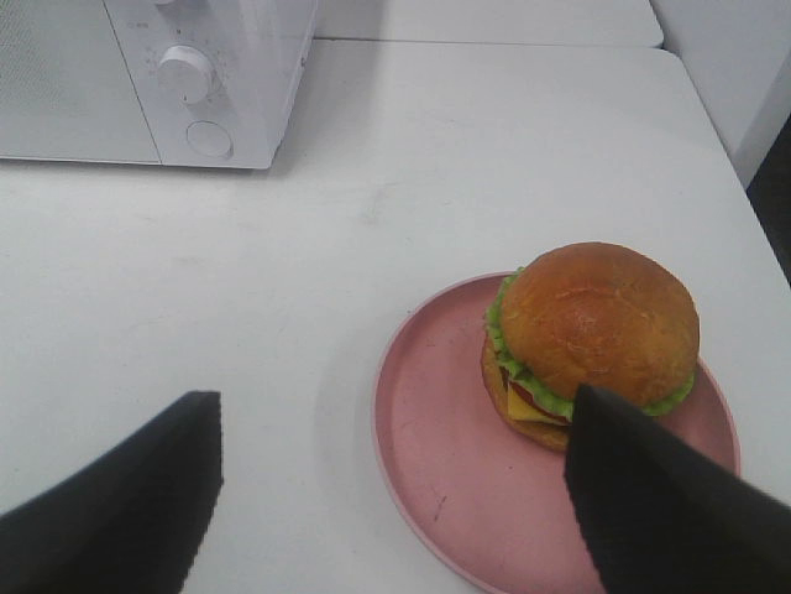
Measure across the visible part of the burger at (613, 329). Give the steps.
Actual size ≈ 12.3 cm
Edges: (483, 377), (691, 301)
Apparent size = √((691 − 483)² + (377 − 301)²) = 221 px
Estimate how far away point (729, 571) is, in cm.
7.0
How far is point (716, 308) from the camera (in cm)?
44.5
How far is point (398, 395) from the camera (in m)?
0.40
